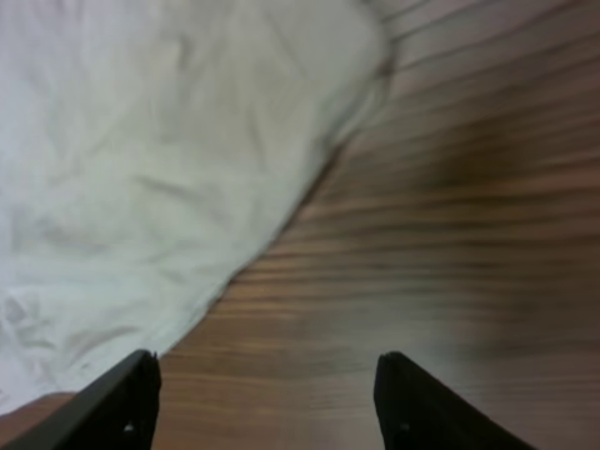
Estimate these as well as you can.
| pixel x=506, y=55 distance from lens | 14.4 centimeters |
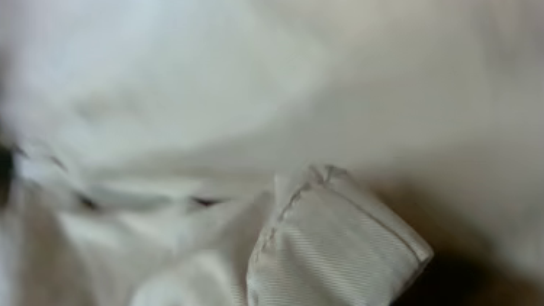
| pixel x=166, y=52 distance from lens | 28.2 centimeters |
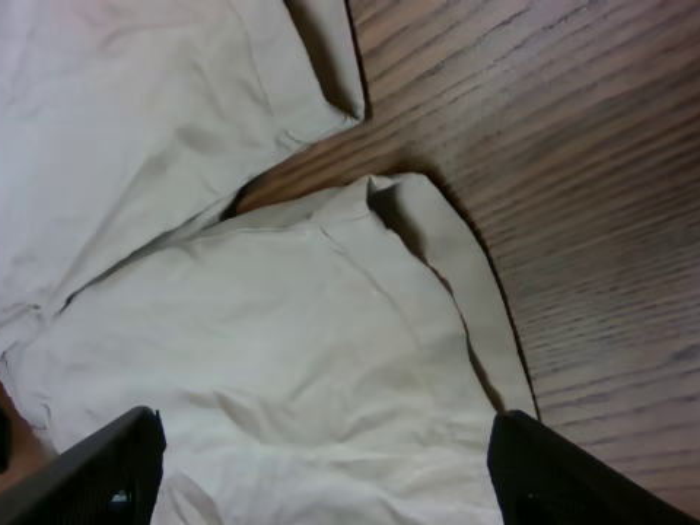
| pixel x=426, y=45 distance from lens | 17.4 centimeters |
